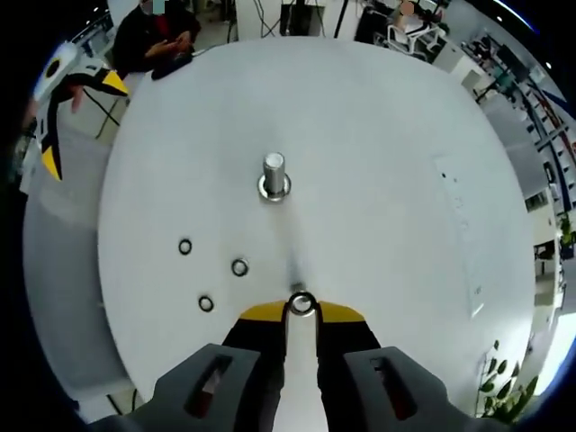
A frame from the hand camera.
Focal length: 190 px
Prompt: Give me the range from the camera to the spot at <373, 111>. In cm, please.
Response: It's roughly 27.0 centimeters from the lens.

Prompt: Give me the range from the camera to the spot at <416, 288>. In cm, please.
Response: It's roughly 20.1 centimeters from the lens.

Prompt: Give me the range from the camera to the washer near <301, 302>. In cm, please.
Response: It's roughly 12.1 centimeters from the lens.

Prompt: Give me the range from the camera to the spot at <391, 78>. In cm, please.
Response: It's roughly 31.5 centimeters from the lens.

Prompt: Give me the range from the camera to the spot at <302, 361>. In cm, please.
Response: It's roughly 17.1 centimeters from the lens.

Prompt: Give me the range from the camera to the spot at <301, 69>. In cm, please.
Response: It's roughly 28.6 centimeters from the lens.

Prompt: What margin of depth does the spot at <333, 121> have over the spot at <278, 250>? In cm, please.
Response: 5.2 centimeters farther.

Prompt: The washer near <301, 302> is how far from the spot at <333, 121>? In cm, please.
Response: 24.8 centimeters or so.

